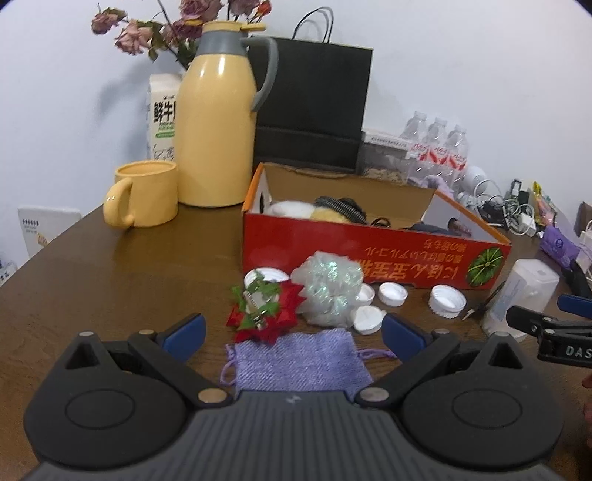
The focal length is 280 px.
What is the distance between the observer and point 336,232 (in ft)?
0.812

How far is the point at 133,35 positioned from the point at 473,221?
645 mm

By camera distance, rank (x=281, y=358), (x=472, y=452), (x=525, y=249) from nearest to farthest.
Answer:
1. (x=472, y=452)
2. (x=281, y=358)
3. (x=525, y=249)

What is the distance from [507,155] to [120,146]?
1130mm

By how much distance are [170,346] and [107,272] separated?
208 millimetres

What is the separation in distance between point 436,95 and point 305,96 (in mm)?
358

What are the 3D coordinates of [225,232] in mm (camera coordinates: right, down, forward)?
(-91, -19, 357)

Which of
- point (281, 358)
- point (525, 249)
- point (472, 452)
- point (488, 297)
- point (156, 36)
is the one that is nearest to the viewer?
point (472, 452)

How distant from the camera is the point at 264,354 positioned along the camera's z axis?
0.599 ft

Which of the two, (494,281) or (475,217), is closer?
(494,281)

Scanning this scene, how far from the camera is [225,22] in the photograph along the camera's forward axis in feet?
1.024

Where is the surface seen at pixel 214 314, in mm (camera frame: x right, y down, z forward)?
(-67, 57, 221)

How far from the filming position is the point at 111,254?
0.277 m

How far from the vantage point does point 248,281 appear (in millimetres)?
241

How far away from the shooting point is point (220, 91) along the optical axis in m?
0.349

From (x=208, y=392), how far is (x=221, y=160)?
0.388m

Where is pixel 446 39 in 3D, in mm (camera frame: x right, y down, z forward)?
(396, -540, 480)

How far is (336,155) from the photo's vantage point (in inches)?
21.21

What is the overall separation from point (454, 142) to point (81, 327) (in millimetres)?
802

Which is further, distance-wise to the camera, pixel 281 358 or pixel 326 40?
pixel 326 40

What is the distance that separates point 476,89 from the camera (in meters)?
0.537

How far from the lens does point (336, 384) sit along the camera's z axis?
0.167 m

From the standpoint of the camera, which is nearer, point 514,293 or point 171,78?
point 514,293
